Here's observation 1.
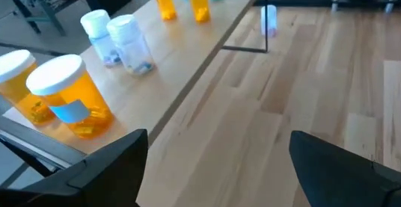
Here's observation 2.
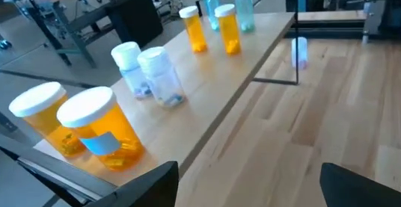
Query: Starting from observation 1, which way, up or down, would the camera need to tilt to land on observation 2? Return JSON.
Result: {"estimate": "up"}
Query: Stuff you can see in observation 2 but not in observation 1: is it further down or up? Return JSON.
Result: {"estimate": "up"}
